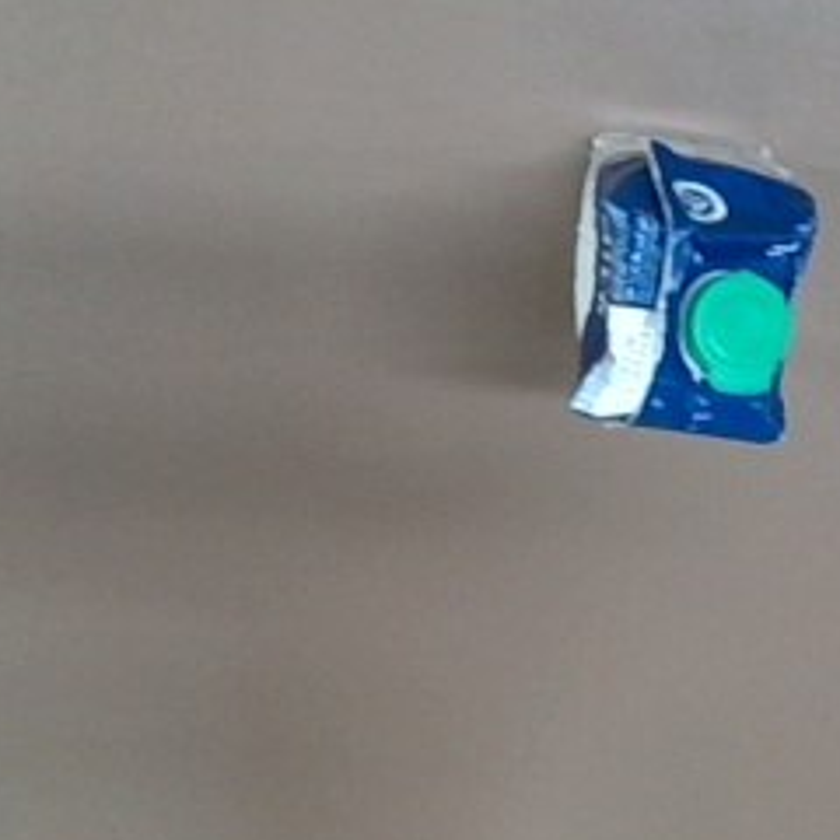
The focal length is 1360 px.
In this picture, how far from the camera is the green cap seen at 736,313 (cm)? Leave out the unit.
39
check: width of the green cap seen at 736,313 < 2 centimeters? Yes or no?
No
